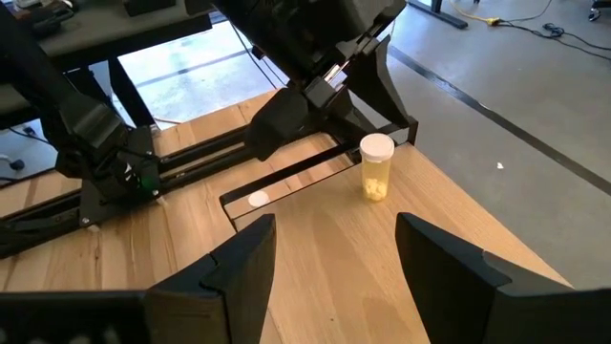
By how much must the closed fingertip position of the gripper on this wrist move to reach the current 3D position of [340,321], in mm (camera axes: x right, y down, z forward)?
(9, 86, 106)

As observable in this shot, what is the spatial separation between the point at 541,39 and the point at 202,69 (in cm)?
265.2

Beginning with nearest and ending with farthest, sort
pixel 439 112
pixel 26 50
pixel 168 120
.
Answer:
pixel 26 50
pixel 439 112
pixel 168 120

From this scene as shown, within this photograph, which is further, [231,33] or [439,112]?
[231,33]

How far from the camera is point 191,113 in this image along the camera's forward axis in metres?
2.140

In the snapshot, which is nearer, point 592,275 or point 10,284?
point 10,284

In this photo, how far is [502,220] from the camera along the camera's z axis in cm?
135.4

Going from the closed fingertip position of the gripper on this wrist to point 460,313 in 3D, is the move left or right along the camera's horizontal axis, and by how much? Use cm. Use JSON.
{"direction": "right", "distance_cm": 2.3}

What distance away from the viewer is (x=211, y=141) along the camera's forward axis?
0.573m

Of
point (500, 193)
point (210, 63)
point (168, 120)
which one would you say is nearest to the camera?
point (500, 193)

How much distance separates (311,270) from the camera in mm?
243

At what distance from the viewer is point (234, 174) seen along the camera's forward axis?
0.531 metres

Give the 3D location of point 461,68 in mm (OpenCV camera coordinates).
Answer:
(1054, -731, 2163)

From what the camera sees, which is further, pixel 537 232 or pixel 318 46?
pixel 537 232

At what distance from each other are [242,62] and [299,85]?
253.3cm

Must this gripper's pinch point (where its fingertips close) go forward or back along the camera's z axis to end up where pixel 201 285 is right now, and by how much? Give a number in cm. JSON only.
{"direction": "back", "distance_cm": 5.0}

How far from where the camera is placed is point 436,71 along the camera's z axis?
7.139ft

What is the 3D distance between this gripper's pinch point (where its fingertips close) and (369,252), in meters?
0.150

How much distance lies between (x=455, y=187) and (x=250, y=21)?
8.78 inches

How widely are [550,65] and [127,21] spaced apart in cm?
250.4

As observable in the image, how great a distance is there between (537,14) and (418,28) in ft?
3.212

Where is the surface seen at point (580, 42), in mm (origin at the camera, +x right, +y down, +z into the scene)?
(1965, -947, 2236)

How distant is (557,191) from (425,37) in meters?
1.617

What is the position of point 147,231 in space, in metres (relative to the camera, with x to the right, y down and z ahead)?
(-0.251, 0.091, 0.468)

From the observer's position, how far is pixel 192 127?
63.0 centimetres

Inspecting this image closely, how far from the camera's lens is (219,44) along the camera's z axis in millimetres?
2829

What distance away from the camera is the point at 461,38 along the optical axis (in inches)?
96.03
